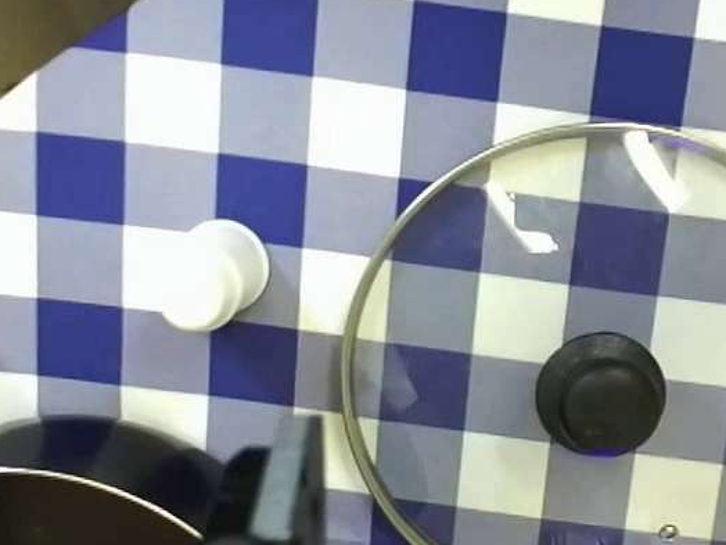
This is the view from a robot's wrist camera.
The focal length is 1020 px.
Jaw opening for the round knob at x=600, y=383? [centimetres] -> roughly 5.8 centimeters
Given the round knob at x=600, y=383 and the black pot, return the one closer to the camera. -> the round knob
